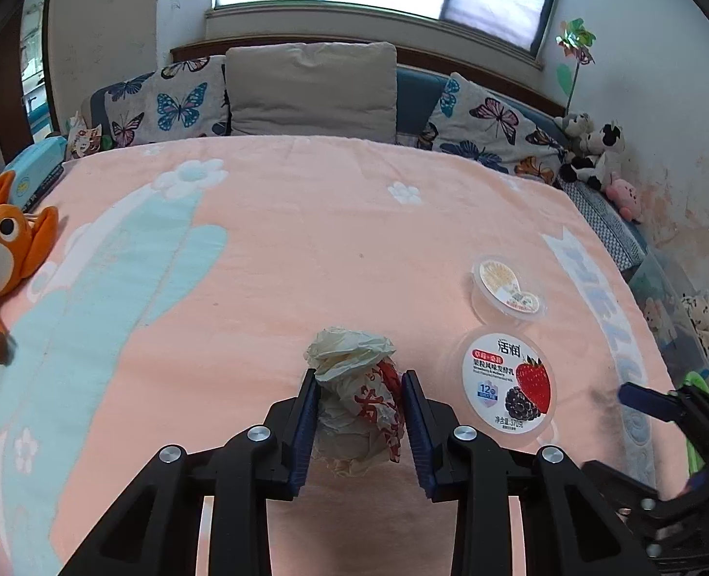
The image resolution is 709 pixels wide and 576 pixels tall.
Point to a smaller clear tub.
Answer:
(507,286)

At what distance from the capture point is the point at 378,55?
776mm

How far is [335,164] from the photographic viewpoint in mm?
348

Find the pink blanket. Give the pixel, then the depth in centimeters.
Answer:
(272, 274), 22.6 centimeters

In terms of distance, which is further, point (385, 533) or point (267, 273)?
point (267, 273)

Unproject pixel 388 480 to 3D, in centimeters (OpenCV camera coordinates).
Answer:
(1.9, 10.7, 14.1)

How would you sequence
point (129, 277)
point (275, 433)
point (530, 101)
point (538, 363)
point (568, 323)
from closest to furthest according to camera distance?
point (275, 433) < point (538, 363) < point (129, 277) < point (568, 323) < point (530, 101)

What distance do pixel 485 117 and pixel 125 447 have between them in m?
1.219

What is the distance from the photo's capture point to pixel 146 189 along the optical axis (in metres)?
0.283

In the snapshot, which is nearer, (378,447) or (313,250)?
(378,447)

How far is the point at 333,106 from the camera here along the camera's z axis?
0.855 m

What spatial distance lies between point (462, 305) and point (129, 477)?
269mm

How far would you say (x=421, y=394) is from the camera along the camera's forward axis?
98 mm

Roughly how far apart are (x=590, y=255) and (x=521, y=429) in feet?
1.073

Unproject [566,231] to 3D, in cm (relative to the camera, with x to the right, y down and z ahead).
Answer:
(31.3, -8.9, 35.8)

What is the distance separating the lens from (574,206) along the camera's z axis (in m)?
0.408

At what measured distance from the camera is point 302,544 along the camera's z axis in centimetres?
11.1

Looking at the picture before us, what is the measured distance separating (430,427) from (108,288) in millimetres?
263

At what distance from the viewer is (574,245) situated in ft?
1.110
